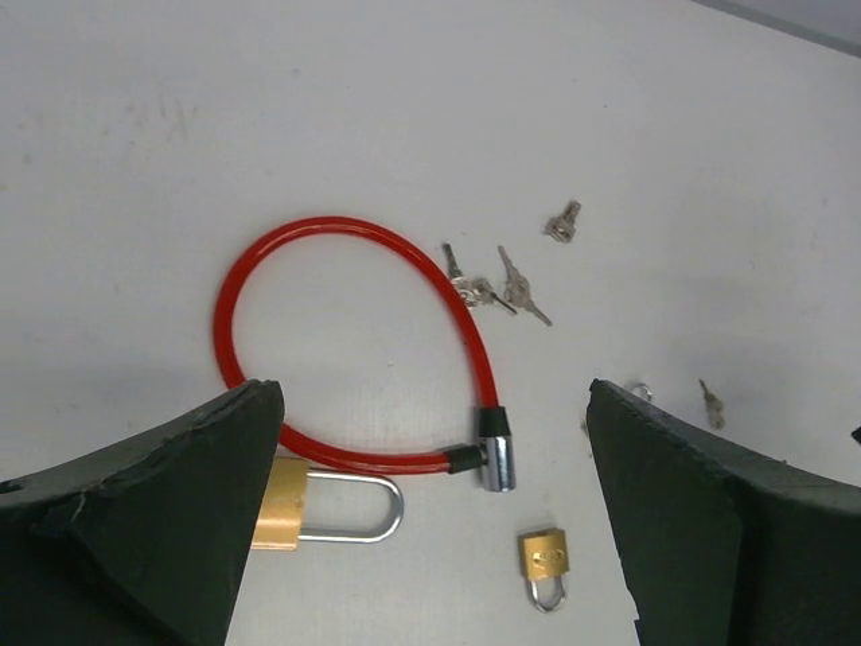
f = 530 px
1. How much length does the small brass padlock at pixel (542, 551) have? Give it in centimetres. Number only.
6.3
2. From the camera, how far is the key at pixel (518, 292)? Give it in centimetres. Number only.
42.8
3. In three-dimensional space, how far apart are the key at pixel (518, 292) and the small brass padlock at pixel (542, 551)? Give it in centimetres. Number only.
19.9
